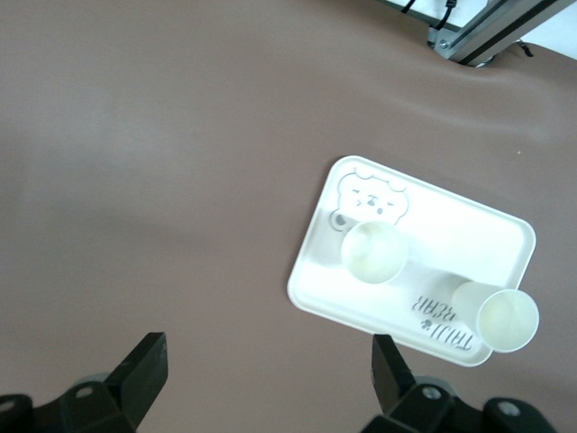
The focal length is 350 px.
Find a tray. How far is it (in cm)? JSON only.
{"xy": [450, 234], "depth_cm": 49.0}
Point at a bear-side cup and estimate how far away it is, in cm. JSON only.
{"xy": [371, 252], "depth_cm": 48.5}
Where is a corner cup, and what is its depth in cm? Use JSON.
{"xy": [504, 318], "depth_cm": 45.5}
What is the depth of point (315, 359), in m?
0.49
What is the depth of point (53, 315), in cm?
47.7
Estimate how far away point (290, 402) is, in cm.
49.7
